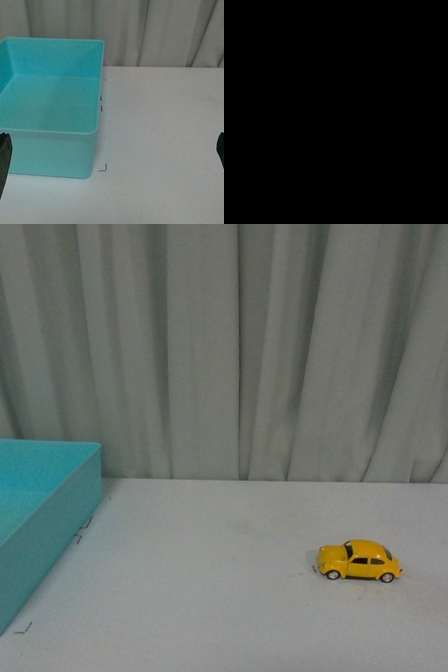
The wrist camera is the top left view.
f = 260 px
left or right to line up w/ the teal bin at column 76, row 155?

Easy: left.

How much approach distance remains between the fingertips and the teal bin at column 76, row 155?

About 18.0 centimeters, forward only.

